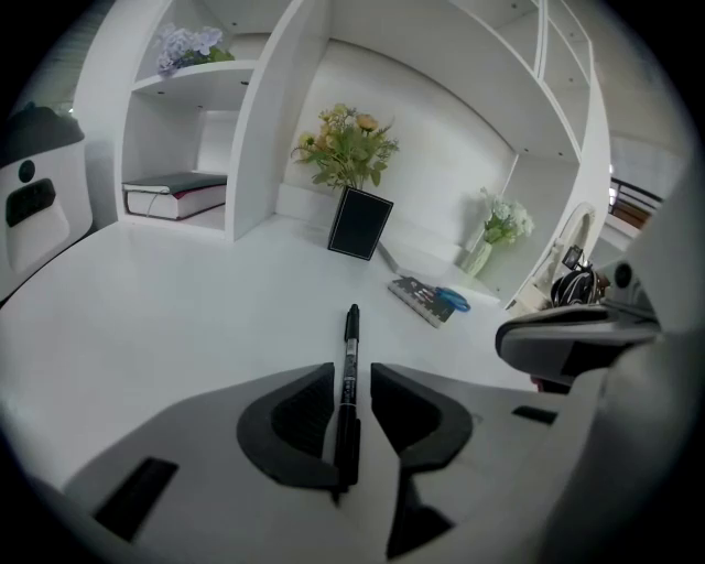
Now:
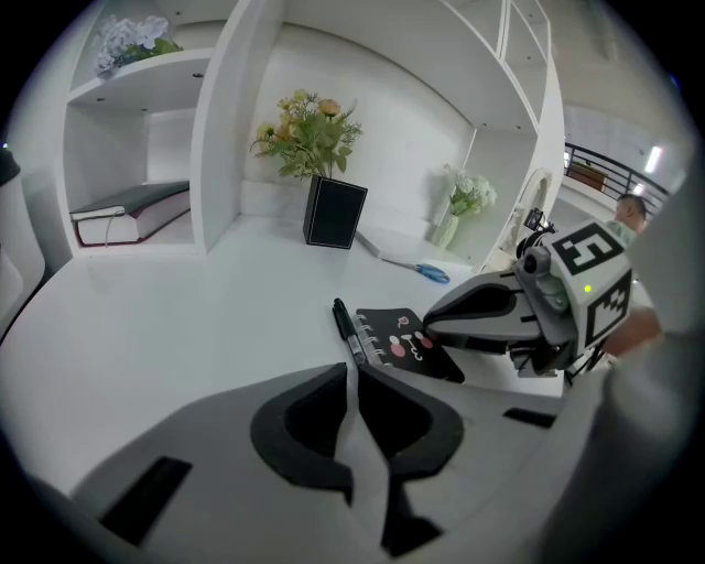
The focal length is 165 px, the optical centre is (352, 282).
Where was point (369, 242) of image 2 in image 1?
[391, 257]
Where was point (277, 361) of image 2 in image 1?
[259, 346]
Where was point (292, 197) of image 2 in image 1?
[325, 205]
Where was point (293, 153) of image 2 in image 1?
[328, 163]
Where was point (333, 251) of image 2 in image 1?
[352, 260]
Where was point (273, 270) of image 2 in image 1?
[288, 267]
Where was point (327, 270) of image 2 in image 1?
[340, 276]
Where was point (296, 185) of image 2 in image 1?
[329, 194]
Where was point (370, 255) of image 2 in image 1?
[389, 269]
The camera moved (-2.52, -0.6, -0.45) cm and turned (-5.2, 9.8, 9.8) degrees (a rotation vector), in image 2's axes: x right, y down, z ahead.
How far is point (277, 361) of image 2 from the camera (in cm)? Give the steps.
In image 1: (259, 346)
Lens distortion: too large to triangulate
Depth by eye ≈ 10.9 cm
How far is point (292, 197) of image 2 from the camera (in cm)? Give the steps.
In image 1: (325, 205)
Lens distortion: too large to triangulate
Depth by eye ≈ 37.2 cm
